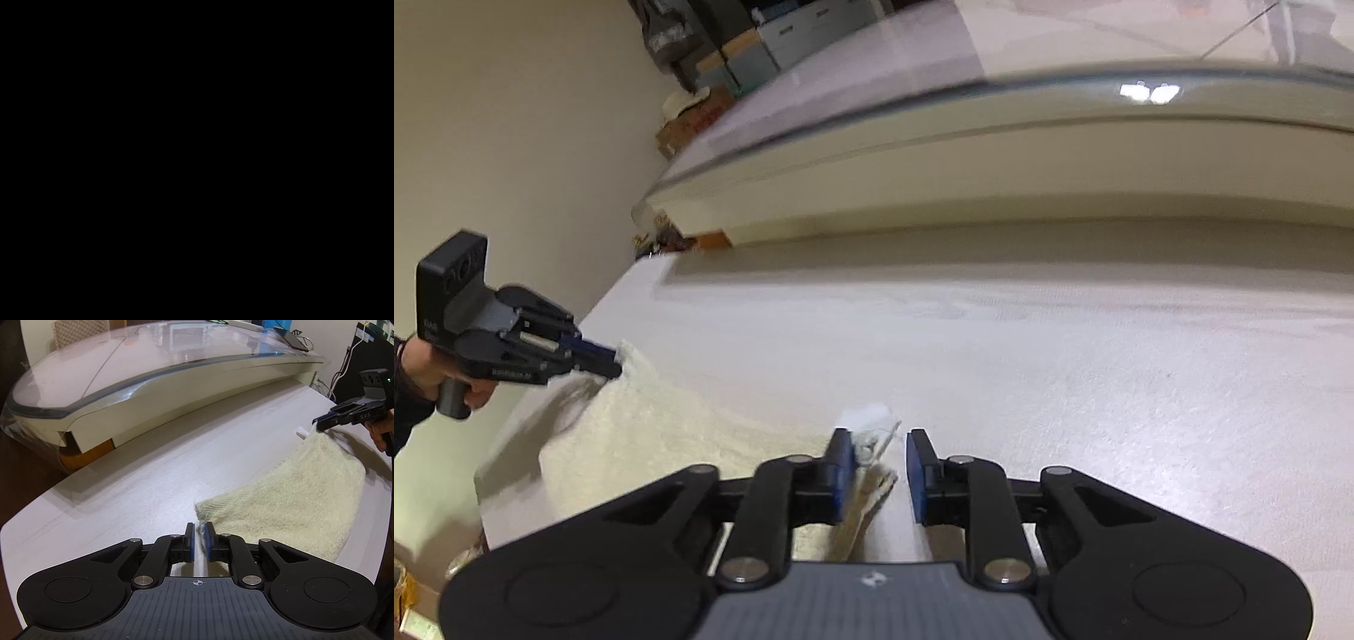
Prompt: Work out how far the white table at pixel 122,497 is from the camera's viewpoint. Use a full sentence.
Response: The distance from the camera to the white table at pixel 122,497 is 20.9 cm.

Prompt: Using depth, how far is the point at 139,458 from the point at 88,528? Use a full sentence.
Response: In the real scene, the point at 139,458 and the point at 88,528 are separated by 11.7 cm, point to point.

Prompt: So is the cream terry towel at pixel 303,497 further from the camera than 30 cm, would you say?
Response: Nope

Prompt: In this photo, does the point at 133,550 lie less than 20 cm from the point the shot was taken from?
Response: Yep

